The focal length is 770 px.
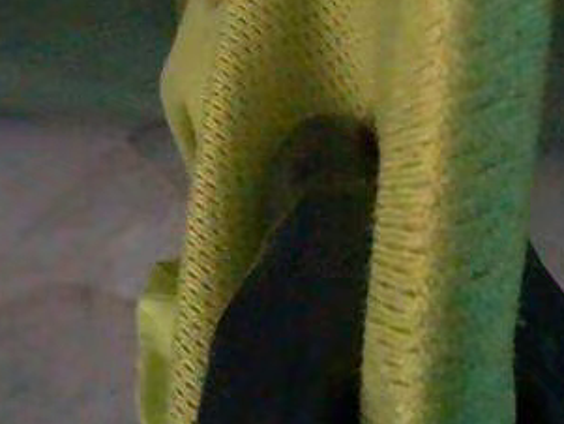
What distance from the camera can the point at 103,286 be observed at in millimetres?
847

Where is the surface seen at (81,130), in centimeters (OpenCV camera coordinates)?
(-24.6, -10.1, 94.3)

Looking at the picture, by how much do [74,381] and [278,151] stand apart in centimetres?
74.5

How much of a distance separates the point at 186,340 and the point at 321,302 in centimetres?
3.9

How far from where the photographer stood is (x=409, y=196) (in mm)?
57

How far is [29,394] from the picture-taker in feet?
2.57

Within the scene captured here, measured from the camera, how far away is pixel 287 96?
0.317ft

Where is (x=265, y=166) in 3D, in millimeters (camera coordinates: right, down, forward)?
(-2, -6, 98)

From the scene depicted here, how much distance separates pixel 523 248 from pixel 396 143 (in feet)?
0.04

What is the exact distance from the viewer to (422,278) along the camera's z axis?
0.06 metres

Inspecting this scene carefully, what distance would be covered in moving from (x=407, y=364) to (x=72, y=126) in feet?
3.06

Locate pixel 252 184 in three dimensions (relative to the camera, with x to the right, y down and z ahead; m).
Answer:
(-0.004, -0.004, 0.098)

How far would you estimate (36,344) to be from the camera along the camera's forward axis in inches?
31.98

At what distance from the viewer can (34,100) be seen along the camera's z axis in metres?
0.96

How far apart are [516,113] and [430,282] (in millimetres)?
14

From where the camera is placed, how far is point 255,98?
0.10 meters

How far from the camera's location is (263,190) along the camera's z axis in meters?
0.10
